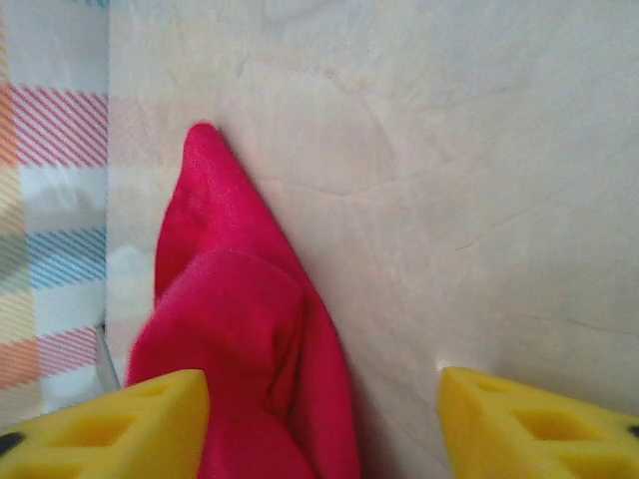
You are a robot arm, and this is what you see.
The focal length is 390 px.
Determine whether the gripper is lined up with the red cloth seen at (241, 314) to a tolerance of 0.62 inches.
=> No
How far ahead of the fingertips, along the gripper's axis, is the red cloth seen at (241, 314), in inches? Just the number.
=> 1.5
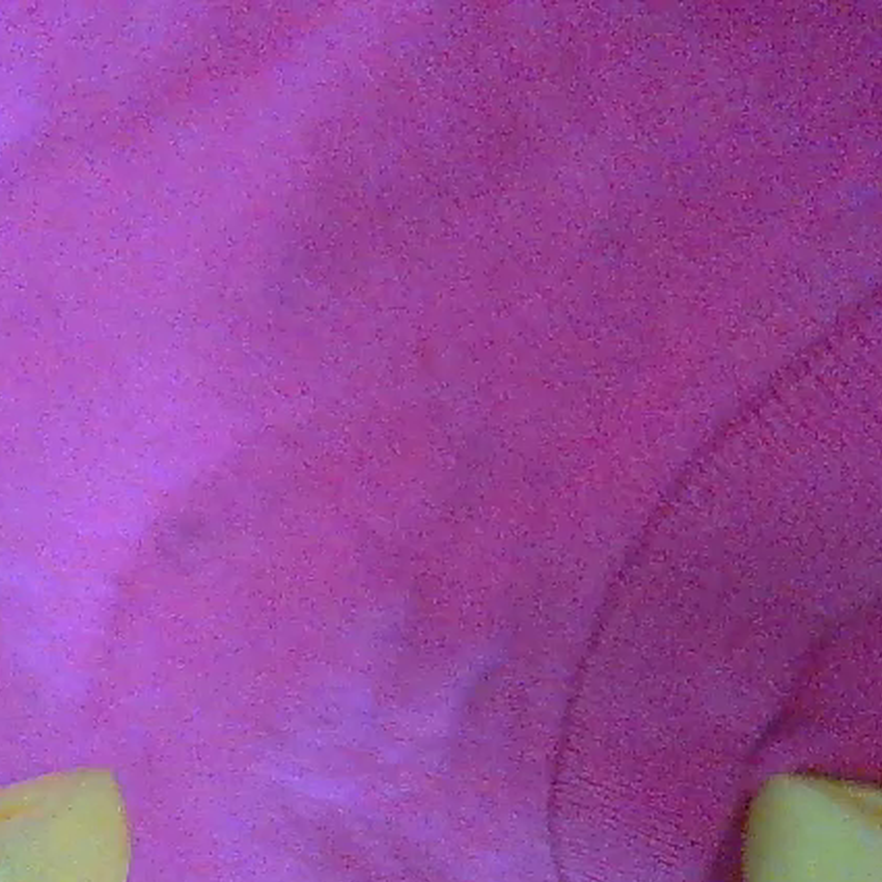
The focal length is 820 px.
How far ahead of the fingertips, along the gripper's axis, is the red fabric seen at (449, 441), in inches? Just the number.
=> 0.8
